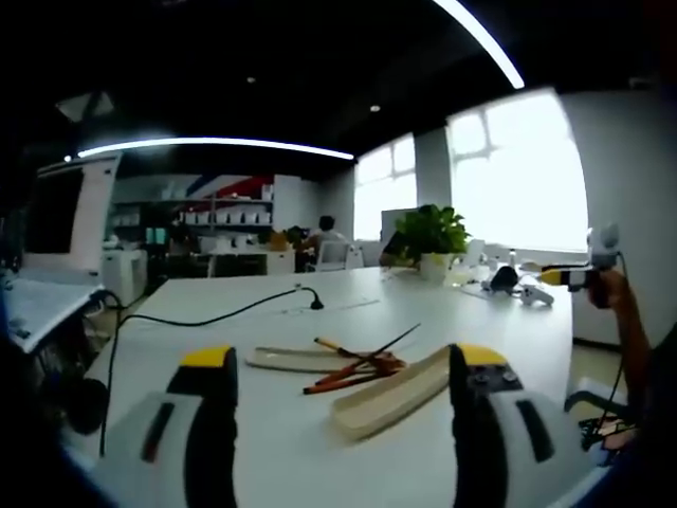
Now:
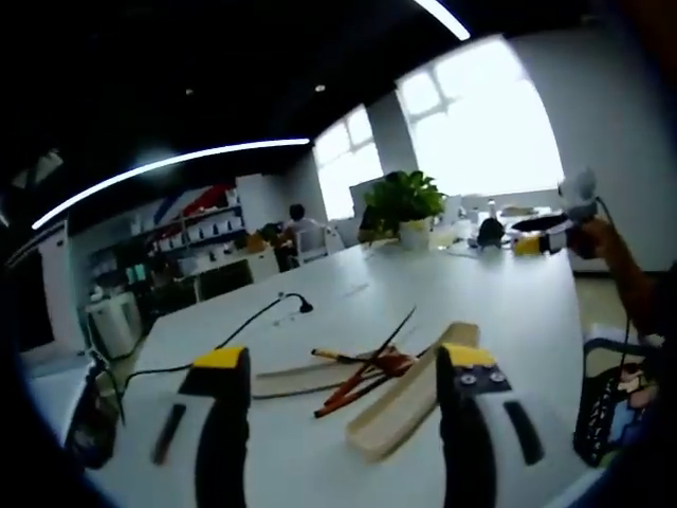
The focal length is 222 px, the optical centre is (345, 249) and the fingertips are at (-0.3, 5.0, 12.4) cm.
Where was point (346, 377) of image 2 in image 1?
[341, 366]
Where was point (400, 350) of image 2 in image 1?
[396, 356]
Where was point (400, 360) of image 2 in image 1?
[394, 364]
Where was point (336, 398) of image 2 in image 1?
[328, 381]
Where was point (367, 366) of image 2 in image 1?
[362, 362]
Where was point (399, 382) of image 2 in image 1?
[390, 380]
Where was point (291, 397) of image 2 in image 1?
[285, 372]
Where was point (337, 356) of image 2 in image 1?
[338, 348]
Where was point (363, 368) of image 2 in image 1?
[358, 363]
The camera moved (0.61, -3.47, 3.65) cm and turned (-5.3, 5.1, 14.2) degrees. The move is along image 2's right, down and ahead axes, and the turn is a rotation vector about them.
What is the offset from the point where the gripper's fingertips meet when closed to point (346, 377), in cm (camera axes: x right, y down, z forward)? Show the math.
Same point in image 1: (341, 366)
Lens distortion: too large to triangulate
Estimated depth ≈ 28.3 cm
Right of the camera ≈ 0.2 cm
Down from the camera ≈ 18.5 cm
Offset = (right, down, depth) − fingertips = (0.2, 18.5, 28.3) − (-0.3, 5.0, 12.4) = (0.5, 13.5, 15.9) cm
Between the fingers? no
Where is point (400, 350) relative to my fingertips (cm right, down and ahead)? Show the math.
Same point in image 1: (396, 356)
Lens distortion: small
Without the rotation = (396, 356) rotated by (5.3, -5.1, -14.2) degrees = (395, 318)
Parallax in y = 318 − 350 = -32 px
Pixels from centre = 318 − 249 = 69 px
Depth = (focal length × move down − pixels from centre × move ahead) / parallax = (222 × (-3.47) − 69 × 3.65) / (-32) = (-770.34 − 251.85) / (-32) = -1022.19 / (-32) = 31.9 cm
Right of the camera ≈ 8.8 cm
Down from the camera ≈ 16.1 cm
Offset = (right, down, depth) − fingertips = (8.8, 16.1, 31.9) − (-0.3, 5.0, 12.4) = (9.1, 11.1, 19.5) cm
Between the fingers? no
